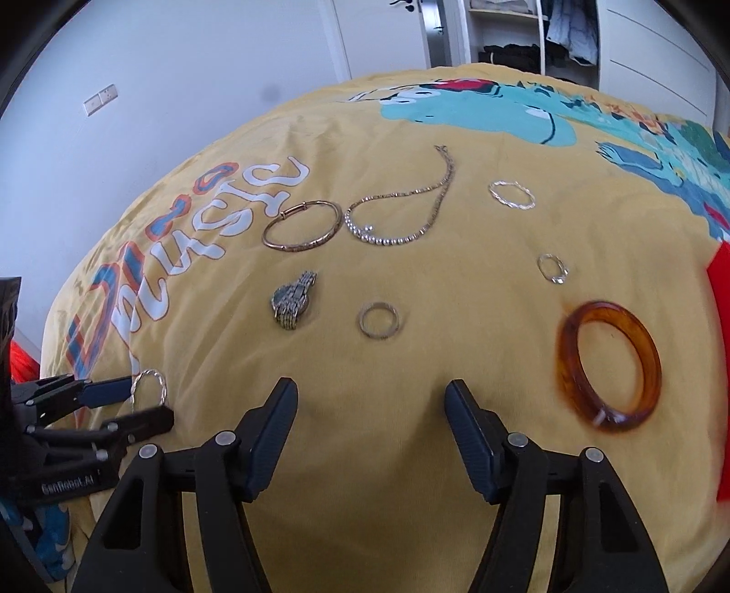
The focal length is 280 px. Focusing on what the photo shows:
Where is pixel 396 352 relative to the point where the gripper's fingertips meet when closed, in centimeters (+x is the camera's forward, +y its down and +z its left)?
(0.6, -1.6, -1.1)

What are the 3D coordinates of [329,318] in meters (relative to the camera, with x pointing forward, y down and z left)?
(0.155, 0.004, 0.023)

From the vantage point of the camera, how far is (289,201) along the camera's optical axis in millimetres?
247

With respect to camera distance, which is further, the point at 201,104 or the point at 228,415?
the point at 201,104

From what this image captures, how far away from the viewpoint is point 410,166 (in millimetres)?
243

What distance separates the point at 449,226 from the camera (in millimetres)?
183

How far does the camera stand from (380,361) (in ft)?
0.44

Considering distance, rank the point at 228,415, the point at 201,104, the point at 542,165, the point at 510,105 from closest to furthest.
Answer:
1. the point at 228,415
2. the point at 542,165
3. the point at 510,105
4. the point at 201,104

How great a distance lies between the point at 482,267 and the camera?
0.513ft

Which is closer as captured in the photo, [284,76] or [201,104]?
[201,104]

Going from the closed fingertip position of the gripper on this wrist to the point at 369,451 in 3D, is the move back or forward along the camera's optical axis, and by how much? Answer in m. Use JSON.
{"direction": "back", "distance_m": 0.022}

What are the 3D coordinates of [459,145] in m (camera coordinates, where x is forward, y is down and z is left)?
(0.256, -0.179, -0.095)

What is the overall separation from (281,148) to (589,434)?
0.43 meters

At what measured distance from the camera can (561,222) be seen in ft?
0.55

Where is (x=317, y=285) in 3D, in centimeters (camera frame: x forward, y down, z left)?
(17.2, -1.6, 3.3)

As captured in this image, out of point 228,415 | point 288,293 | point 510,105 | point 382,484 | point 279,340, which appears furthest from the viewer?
point 510,105

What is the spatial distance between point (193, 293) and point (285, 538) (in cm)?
17.7

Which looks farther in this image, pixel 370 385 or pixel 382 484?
pixel 370 385

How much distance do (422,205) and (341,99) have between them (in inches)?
20.72

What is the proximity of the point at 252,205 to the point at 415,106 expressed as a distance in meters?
0.34

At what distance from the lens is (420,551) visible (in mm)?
78

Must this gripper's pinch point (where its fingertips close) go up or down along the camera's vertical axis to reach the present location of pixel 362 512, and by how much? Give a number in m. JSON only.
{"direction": "down", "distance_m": 0.044}

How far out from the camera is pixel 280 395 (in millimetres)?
99

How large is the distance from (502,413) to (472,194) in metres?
0.17

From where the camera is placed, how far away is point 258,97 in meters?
1.27

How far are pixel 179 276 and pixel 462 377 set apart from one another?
0.741 feet

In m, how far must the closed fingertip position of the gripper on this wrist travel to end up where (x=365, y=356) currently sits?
0.02
